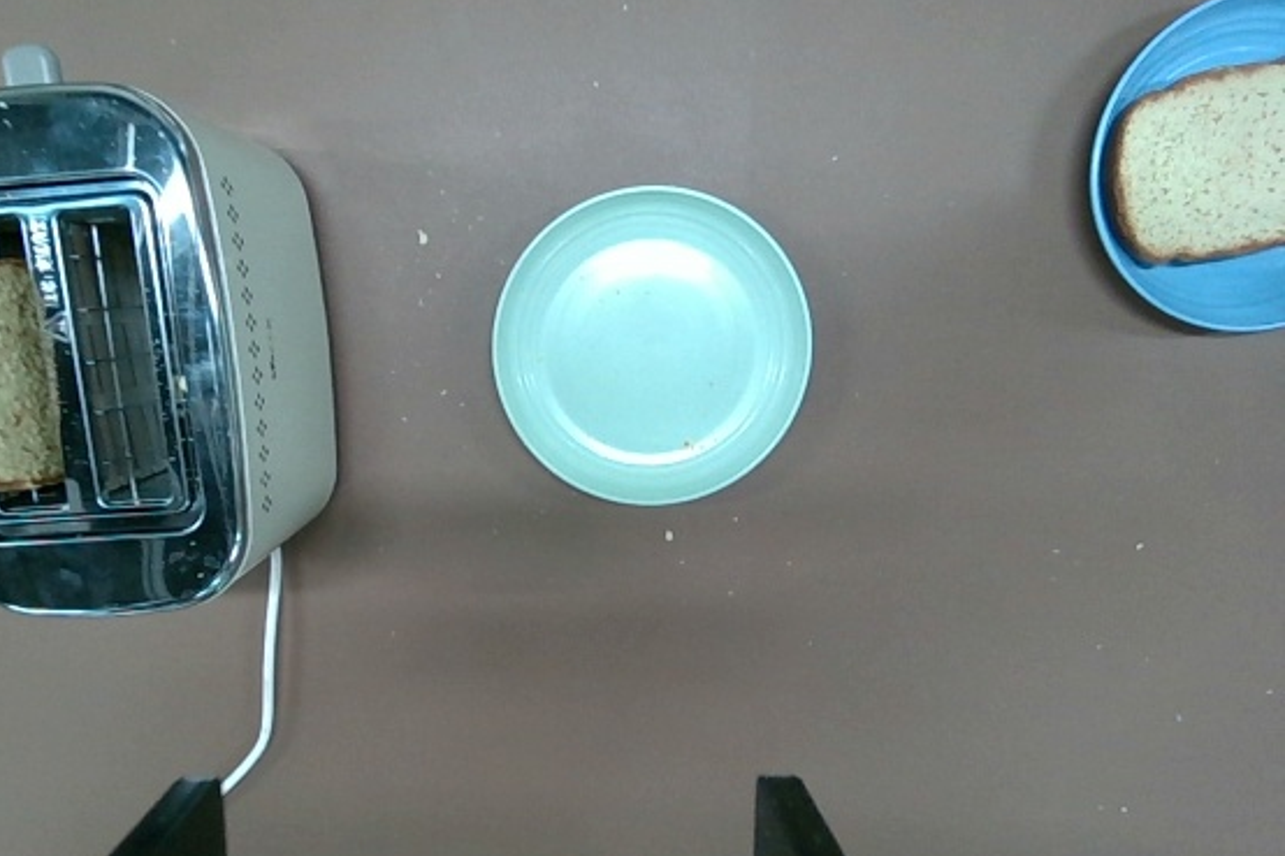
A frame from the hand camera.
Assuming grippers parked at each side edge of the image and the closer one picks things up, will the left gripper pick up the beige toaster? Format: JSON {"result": "yes"}
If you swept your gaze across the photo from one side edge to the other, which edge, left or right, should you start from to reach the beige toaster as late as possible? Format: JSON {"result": "right"}
